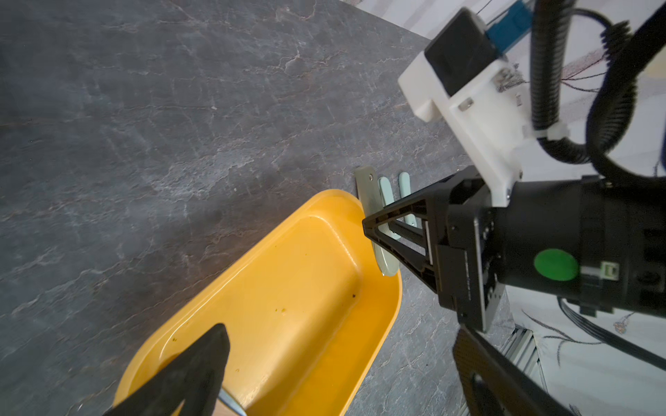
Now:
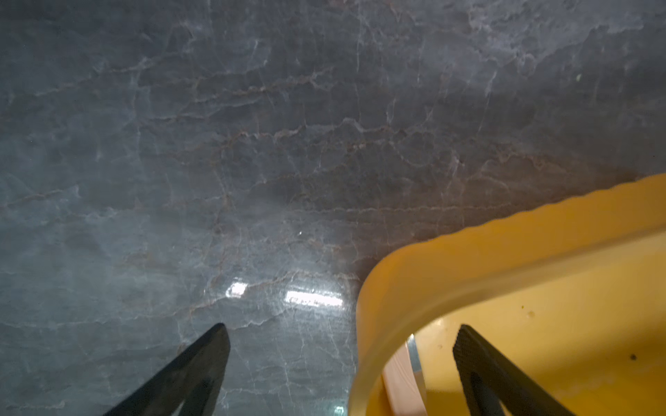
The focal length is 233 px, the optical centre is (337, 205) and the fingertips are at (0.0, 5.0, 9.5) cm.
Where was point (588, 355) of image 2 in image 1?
[331, 310]
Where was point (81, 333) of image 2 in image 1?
out of view
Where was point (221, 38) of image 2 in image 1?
out of view
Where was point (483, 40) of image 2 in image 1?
[168, 193]
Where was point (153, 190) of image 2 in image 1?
out of view
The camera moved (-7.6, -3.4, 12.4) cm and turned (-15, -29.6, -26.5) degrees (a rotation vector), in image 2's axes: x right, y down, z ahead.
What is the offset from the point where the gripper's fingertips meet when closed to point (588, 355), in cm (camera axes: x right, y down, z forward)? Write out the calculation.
In image 1: (331, 310)
Lens distortion: small
Without the rotation = (331, 310) rotated by (15, 29.6, 26.5) degrees = (417, 263)
Parallax in x = 417 − 588 = -171 px
Pixels from centre = 417 − 337 = 80 px
Depth = (focal length × move right − pixels from centre × move ahead) ÷ parallax = (233 × (-7.6) − 80 × 12.4) ÷ (-171) = (-1770.8 − 992) ÷ (-171) = -2762.8 ÷ (-171) = 16.2 cm
Right of the camera ≈ 17.6 cm
Down from the camera ≈ 9.9 cm
Offset = (right, down, depth) − fingertips = (17.6, 9.9, 16.2) − (0.0, 5.0, 9.5) = (17.6, 4.9, 6.7) cm
Between the fingers? no
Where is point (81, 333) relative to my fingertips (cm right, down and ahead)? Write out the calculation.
In image 1: out of view, so can't triangulate
Depth ≈ 13.7 cm
Right of the camera ≈ -15.1 cm
Down from the camera ≈ 7.1 cm
Offset = (right, down, depth) − fingertips = (-15.1, 7.1, 13.7) − (0.0, 5.0, 9.5) = (-15.1, 2.1, 4.2) cm
Between the fingers? no
